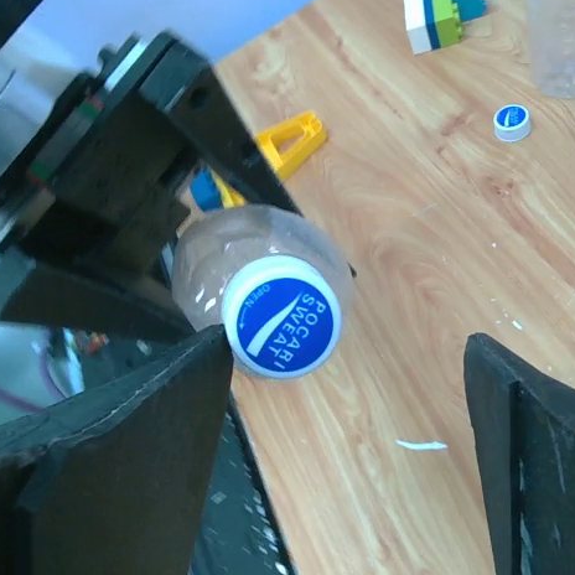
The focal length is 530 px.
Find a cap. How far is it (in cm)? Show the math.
Pixel: (279, 311)
Opposite edges: (229, 337), (336, 294)
Size in the image = sqrt((336 - 229)**2 + (337 - 294)**2) = 115 px
Actual size ~ 2.8 cm
Depth = focal length * actual size / size in the image = 530 * 2.8 / 115 = 12.9 cm
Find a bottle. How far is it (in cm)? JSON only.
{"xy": [568, 4], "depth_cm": 38.1}
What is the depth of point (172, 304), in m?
0.207
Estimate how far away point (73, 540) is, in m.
0.071
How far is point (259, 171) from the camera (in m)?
0.198
